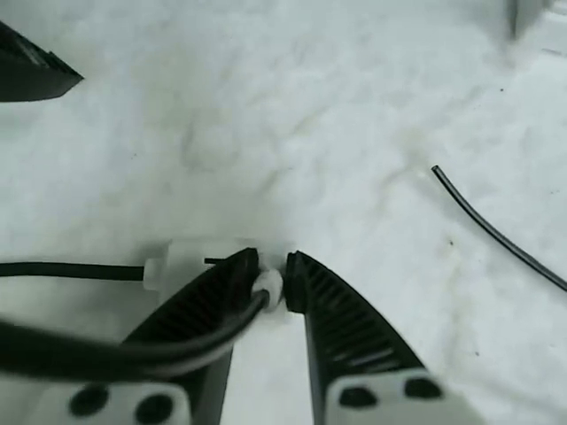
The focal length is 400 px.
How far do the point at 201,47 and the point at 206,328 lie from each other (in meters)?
0.122

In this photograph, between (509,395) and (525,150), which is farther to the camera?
(525,150)

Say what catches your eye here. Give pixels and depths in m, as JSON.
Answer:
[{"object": "white socket", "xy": [191, 260], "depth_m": 0.149}, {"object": "white plug", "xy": [267, 286], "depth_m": 0.126}]

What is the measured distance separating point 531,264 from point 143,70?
17.4 centimetres

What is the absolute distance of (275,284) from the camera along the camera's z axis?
0.126 metres

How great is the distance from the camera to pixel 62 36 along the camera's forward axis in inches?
6.59

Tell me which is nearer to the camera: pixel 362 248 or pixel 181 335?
pixel 181 335

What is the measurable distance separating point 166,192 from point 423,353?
4.51 inches

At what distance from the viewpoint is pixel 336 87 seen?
17.0 centimetres

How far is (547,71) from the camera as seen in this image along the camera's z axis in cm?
17.8

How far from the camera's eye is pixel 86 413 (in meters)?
0.070

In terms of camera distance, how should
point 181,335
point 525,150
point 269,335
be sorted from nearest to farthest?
point 181,335 → point 269,335 → point 525,150

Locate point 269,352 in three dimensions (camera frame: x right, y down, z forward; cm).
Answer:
(-0.3, 5.3, 14.7)

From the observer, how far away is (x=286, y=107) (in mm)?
167

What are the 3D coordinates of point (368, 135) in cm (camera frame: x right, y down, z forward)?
(3.7, -3.0, 16.7)

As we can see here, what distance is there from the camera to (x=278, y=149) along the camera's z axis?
0.534 feet

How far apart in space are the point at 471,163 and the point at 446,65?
0.045 m

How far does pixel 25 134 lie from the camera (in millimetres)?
157
